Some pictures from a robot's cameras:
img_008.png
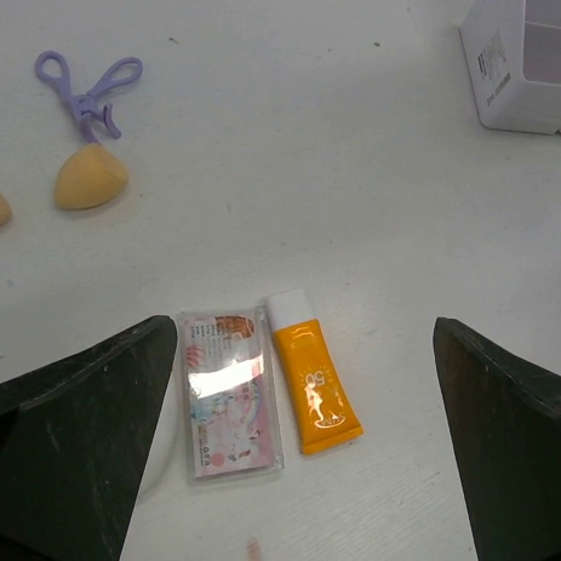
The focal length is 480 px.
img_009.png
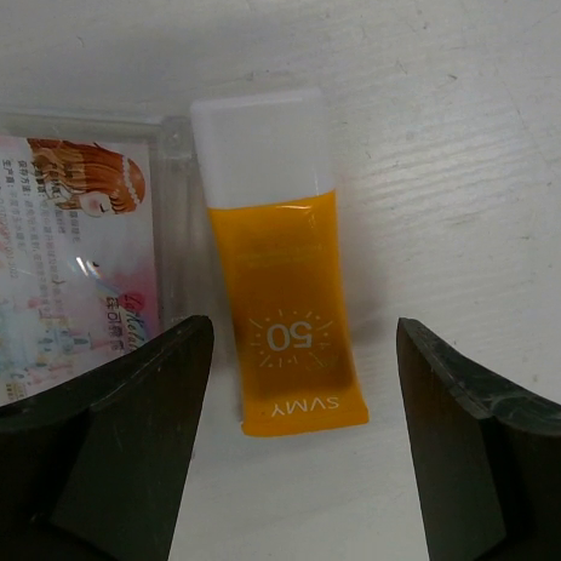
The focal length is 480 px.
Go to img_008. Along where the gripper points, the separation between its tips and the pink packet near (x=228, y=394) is 6.2 cm.
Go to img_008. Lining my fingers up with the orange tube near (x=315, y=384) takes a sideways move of 0.2 cm right.
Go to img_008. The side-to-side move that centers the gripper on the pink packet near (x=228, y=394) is 5.8 cm left.
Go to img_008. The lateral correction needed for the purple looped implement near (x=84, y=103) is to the left.
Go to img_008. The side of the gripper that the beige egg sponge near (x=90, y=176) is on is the left.
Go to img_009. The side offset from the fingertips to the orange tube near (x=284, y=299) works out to 0.5 cm left.
